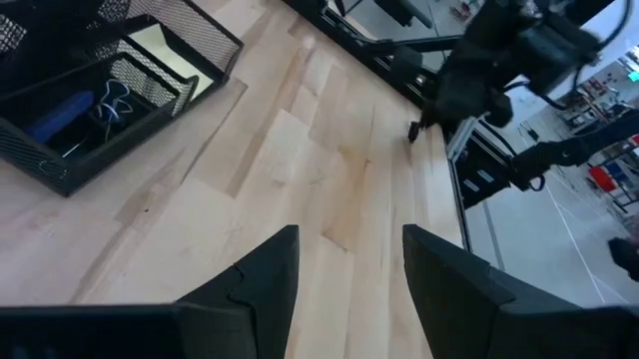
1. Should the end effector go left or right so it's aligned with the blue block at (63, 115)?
left
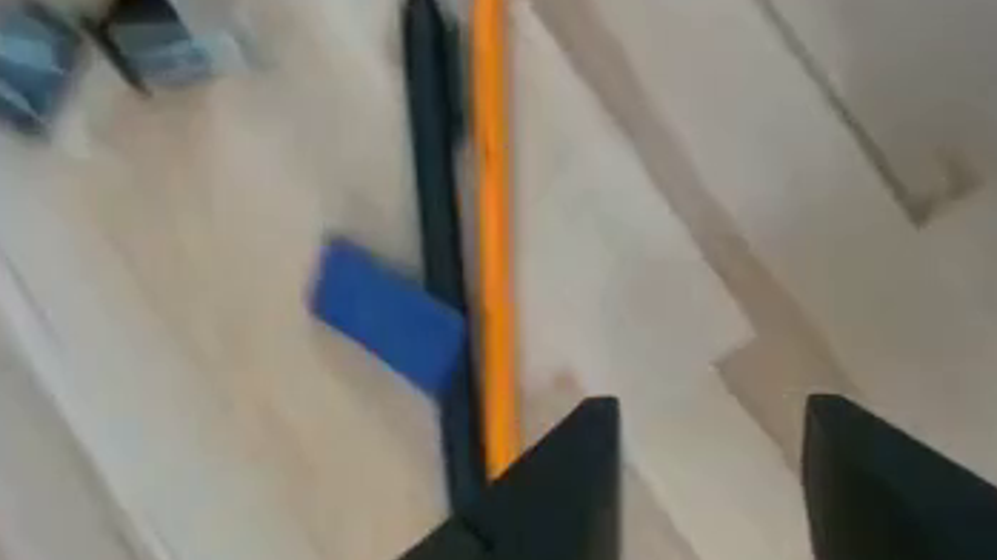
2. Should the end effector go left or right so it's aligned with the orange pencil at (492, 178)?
left
